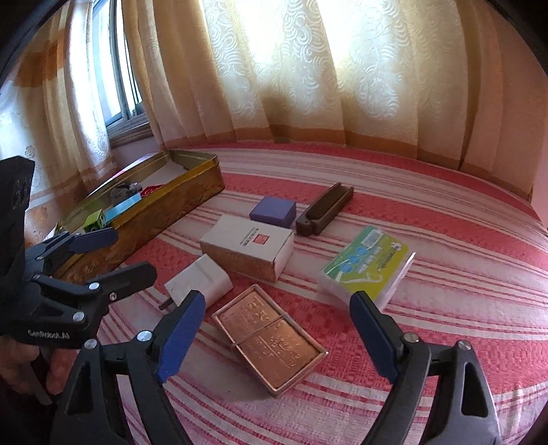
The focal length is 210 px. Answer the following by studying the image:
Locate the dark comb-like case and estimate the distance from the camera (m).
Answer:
(326, 208), 0.222 m

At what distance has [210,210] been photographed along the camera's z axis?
0.267 meters

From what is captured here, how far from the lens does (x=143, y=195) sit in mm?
272

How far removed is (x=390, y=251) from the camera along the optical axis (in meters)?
0.150

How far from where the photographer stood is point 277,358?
4.32 inches

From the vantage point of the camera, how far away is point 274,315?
0.132 m

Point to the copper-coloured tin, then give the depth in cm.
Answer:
[270, 337], 12.0 cm

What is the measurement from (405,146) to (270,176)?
0.277 m

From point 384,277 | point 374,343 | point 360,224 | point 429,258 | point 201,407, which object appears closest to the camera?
point 374,343

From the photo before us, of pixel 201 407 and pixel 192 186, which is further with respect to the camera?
pixel 192 186

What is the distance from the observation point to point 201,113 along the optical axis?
43.9 cm

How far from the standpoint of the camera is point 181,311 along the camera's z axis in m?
0.087

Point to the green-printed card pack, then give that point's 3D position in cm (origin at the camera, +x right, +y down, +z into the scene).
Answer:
(366, 270), at (6.5, 2.5, 14.0)

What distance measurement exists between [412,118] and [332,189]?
24.6 centimetres

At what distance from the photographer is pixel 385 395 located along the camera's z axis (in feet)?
0.301

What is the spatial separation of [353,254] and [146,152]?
855mm

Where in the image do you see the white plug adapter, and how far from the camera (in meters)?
(198, 280), 0.156 meters

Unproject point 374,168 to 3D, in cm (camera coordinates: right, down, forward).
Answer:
(16.6, -11.4, 31.6)

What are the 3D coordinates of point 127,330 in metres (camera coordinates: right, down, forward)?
(-0.136, 0.086, 0.141)

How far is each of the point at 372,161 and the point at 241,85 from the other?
306 millimetres

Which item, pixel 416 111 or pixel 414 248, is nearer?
pixel 414 248

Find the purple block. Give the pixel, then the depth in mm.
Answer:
(274, 212), 214 mm
